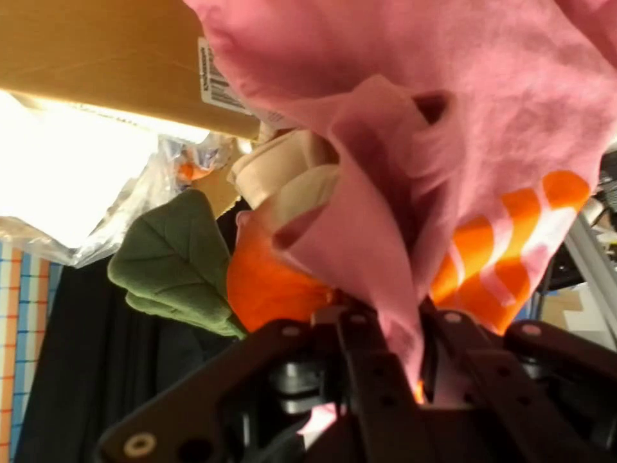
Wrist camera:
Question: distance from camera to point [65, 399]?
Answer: 641 mm

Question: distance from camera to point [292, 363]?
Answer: 113 mm

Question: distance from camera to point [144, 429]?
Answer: 85 mm

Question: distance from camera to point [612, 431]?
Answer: 104 mm

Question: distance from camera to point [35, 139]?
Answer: 398 mm

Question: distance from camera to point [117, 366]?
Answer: 681 mm

